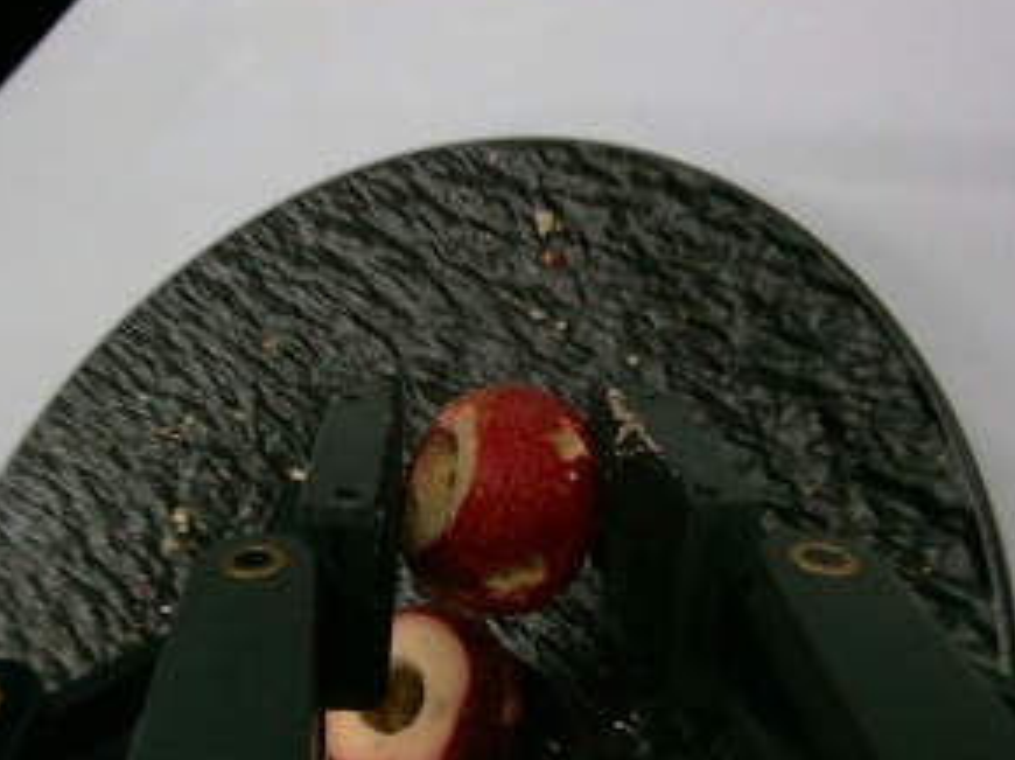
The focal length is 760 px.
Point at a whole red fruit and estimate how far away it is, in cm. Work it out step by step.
Pixel: (509, 506)
Edge pixels: (500, 387), (500, 614)
Size in pixels = 614 − 387 = 227 px
Actual size ≈ 2.8 cm
Distance = focal length × actual size / size in pixels = 760 × 2.8 / 227 = 9.4 cm
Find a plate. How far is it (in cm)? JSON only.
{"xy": [754, 330], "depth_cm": 12.4}
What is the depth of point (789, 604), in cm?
6.1
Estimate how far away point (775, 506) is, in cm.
11.1
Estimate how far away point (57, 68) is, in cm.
40.4
